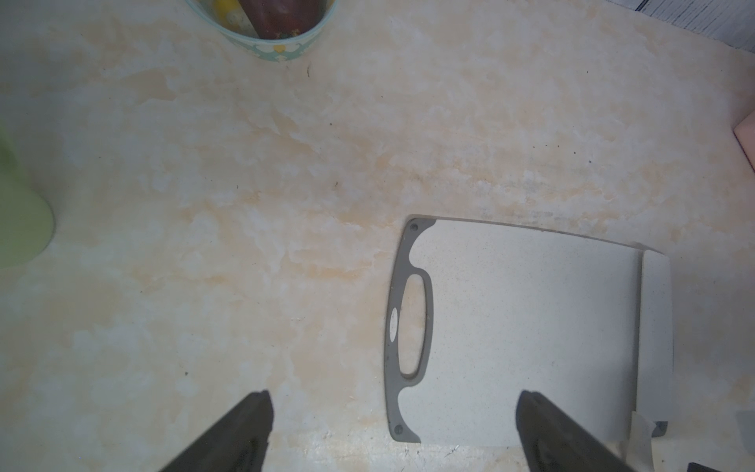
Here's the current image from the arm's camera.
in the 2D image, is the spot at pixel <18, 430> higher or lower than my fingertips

In the 2D image, the spot at pixel <18, 430> appears lower than the fingertips.

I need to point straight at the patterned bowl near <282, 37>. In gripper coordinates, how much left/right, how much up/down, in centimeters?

The alignment correction needed for the patterned bowl near <282, 37> in the end effector's frame is 8.1 cm to the left and 13.1 cm up.

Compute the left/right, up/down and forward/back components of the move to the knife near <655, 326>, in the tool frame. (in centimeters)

The hand-frame displacement from the fingertips to the knife near <655, 326> is 31.9 cm to the right, 13.1 cm down and 17.3 cm forward.

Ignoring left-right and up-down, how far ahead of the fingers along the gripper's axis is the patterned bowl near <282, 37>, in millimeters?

Ignoring sideways offset, the patterned bowl near <282, 37> is ahead of the fingertips along the tool axis by 194 mm.

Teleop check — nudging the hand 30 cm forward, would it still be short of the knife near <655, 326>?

No.

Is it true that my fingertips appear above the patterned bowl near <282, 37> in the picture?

No.

